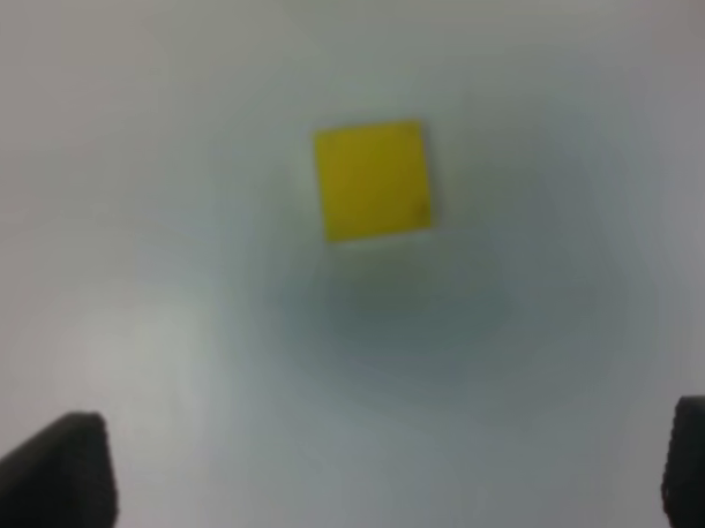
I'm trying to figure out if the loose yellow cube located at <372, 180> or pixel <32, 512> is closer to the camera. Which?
pixel <32, 512>

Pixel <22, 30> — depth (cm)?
29.5 centimeters

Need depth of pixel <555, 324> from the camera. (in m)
0.305 meters

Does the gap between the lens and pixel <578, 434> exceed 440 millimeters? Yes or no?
no

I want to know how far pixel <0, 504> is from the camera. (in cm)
8.7 centimeters

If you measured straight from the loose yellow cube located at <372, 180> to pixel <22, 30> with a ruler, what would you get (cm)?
16.0 centimeters

